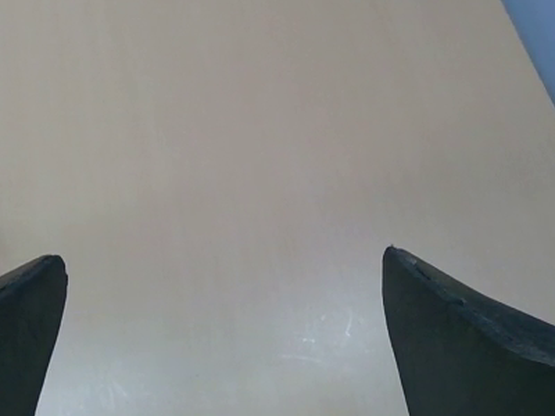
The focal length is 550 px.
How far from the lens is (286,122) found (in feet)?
1.34

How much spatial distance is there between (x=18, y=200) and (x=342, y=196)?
0.24 m

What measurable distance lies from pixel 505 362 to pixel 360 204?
304mm

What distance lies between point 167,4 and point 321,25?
0.13 meters

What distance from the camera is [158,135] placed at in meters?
0.41

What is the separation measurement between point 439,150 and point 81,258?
10.40 inches

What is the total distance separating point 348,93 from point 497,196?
128 millimetres

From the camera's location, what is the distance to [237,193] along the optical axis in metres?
0.39

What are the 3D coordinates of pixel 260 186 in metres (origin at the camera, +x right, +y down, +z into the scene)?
(-0.013, -0.015, 0.392)

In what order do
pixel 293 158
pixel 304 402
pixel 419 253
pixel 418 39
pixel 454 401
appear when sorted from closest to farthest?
1. pixel 454 401
2. pixel 304 402
3. pixel 419 253
4. pixel 293 158
5. pixel 418 39

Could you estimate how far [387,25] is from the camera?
437mm

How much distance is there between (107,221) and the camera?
38.5cm

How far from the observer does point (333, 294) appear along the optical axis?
36.4 centimetres

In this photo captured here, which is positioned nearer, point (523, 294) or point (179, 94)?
point (523, 294)

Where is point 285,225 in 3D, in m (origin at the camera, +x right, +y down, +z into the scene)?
(0.005, 0.012, 0.381)

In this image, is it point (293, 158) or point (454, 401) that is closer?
point (454, 401)

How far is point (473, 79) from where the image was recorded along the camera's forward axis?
417mm

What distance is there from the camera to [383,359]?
1.143ft

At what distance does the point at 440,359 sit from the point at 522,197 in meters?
0.31

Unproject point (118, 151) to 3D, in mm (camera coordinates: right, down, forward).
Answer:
(-119, -42, 404)

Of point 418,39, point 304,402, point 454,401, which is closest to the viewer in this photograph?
point 454,401

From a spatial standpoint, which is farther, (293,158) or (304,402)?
(293,158)

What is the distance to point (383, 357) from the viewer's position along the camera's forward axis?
349 millimetres
